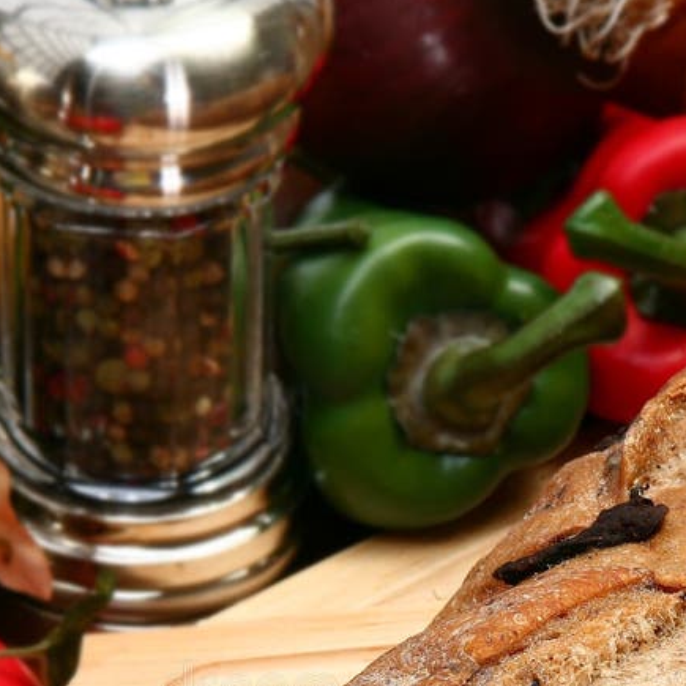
1. Give your best guess for how wide the green bell pepper near (428,360) is.
[A] 5 cm [B] 8 cm
B
